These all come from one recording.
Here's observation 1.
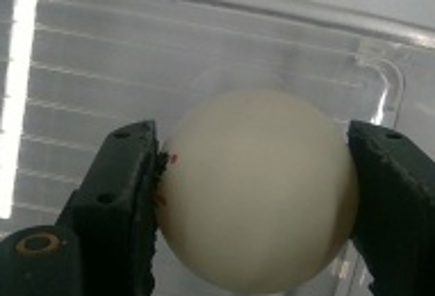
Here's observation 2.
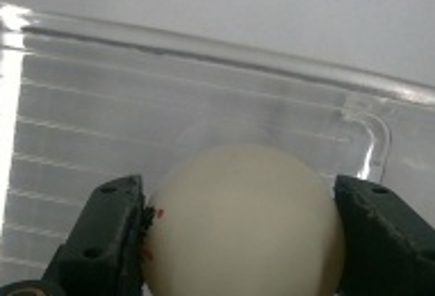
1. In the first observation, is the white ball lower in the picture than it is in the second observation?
no
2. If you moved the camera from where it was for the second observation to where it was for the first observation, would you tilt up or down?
down
